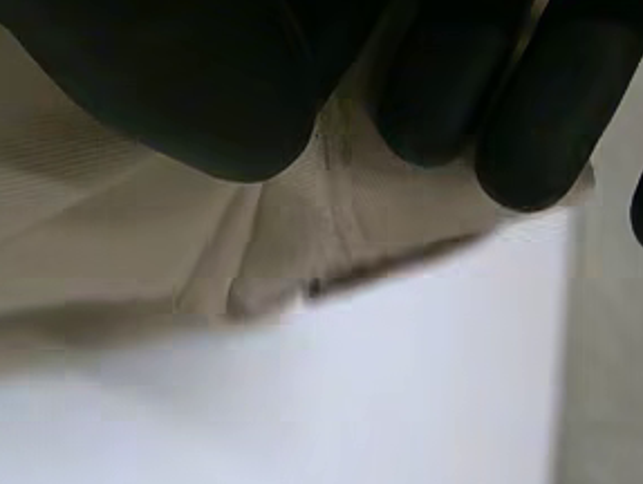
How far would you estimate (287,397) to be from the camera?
308 mm

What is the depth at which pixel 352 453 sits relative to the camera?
1.119 feet

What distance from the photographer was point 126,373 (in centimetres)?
24.5

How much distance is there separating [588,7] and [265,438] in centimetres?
20.5

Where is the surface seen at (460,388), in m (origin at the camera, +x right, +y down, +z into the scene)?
(0.070, 0.074, 0.440)

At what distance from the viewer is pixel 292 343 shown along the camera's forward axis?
0.312 meters

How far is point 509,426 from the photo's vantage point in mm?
495

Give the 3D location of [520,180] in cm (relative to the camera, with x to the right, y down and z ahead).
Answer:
(2.9, -0.9, 12.8)

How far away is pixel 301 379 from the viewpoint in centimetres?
31.6

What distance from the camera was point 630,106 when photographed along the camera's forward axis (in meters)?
0.659

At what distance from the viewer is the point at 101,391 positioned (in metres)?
0.237

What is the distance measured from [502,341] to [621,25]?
0.390 m

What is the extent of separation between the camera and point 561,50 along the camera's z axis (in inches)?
4.93

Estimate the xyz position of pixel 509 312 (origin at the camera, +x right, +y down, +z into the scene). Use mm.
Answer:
(111, 41, 510)
